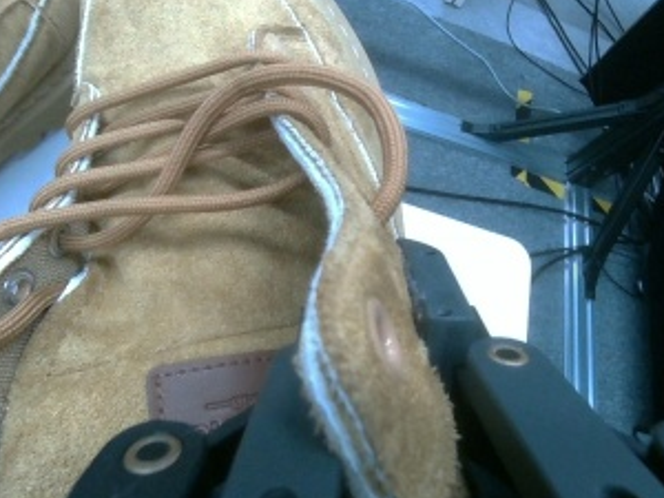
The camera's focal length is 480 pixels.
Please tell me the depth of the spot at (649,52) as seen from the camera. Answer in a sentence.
Its depth is about 1140 mm.
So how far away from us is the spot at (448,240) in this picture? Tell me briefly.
473 mm, roughly.
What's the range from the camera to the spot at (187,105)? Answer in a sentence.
I'd say 155 mm.
